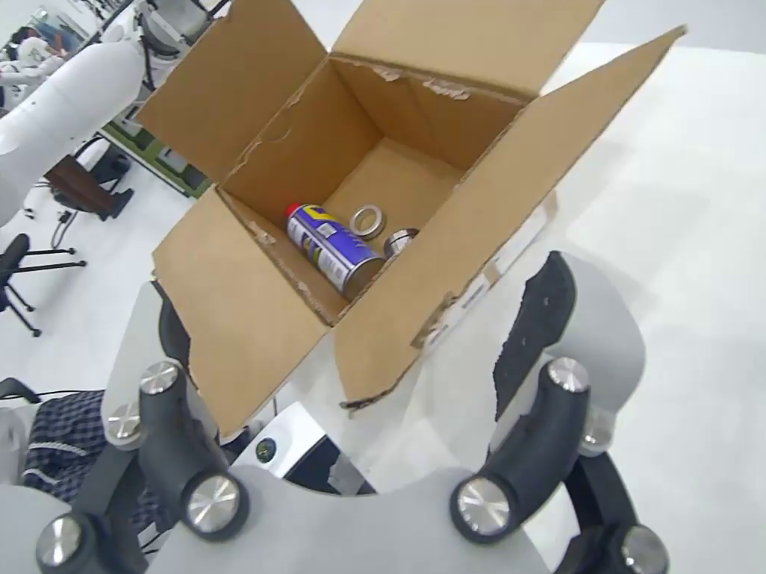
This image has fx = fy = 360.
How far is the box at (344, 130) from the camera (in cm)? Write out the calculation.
Real span ≈ 42.1 cm
Endpoints: (218, 20), (503, 269)
Apparent span = √((503 - 218)² + (269 - 20)²) = 378 px
Depth = focal length · real span / apparent span = 360 · 42.1 / 378 = 40.1 cm
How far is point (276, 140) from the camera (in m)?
0.48
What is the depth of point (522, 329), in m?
0.09
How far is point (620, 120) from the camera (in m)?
0.38
